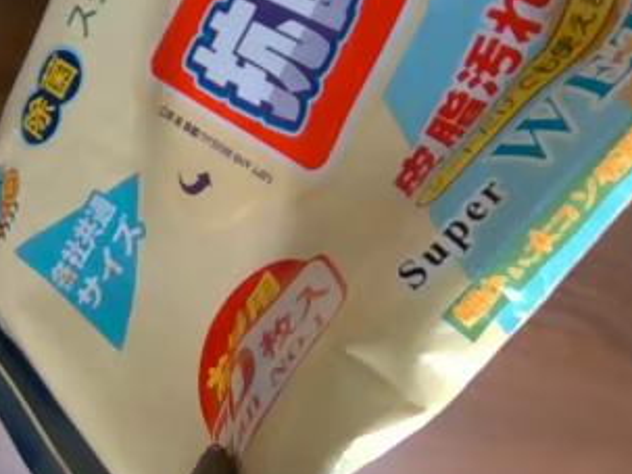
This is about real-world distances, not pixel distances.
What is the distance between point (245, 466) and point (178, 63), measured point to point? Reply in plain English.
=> 76 mm
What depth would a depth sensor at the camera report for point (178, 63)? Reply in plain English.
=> Depth: 124 mm.
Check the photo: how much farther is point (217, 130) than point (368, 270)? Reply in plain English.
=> Point (217, 130) sits 28 mm further back.
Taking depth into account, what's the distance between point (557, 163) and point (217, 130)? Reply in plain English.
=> It comes to 60 mm.
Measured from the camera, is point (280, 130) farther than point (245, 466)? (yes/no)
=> Yes
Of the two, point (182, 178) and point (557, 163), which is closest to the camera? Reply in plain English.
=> Point (557, 163).
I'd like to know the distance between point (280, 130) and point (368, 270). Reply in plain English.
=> 33 mm
